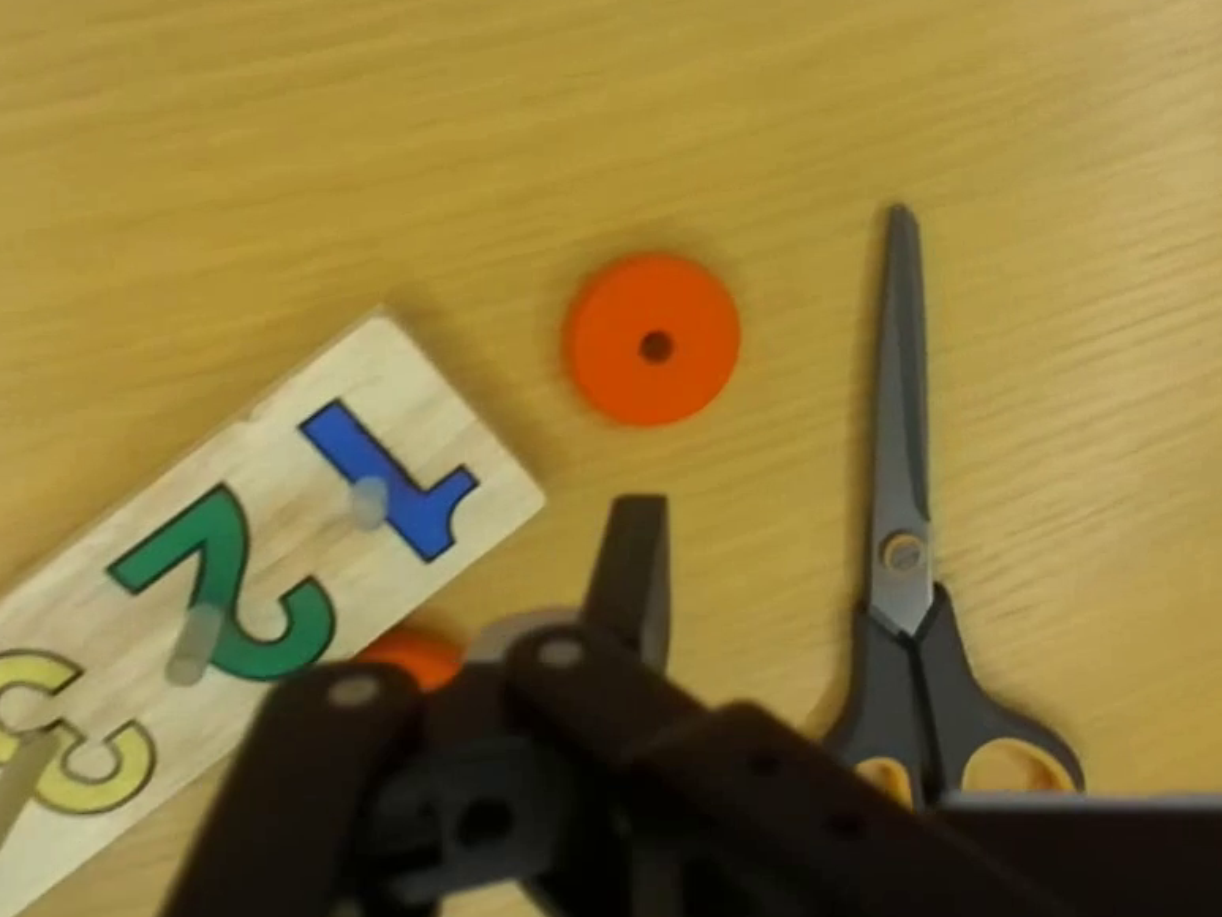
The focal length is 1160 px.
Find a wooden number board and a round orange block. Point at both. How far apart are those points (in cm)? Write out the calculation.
Wooden number board: pixel (242, 535), depth ≈ 23.4 cm
Round orange block: pixel (650, 342), depth ≈ 24.6 cm
Offset across the image ≈ 9.0 cm
Depth offset = 24.6 - 23.4 = 1.2 cm
Total distance = √(offset across the image² + depth offset²) = √(9.0² + 1.2²) = 9.1 cm
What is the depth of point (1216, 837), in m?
0.09
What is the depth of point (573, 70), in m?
0.23
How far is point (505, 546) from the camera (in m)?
0.26
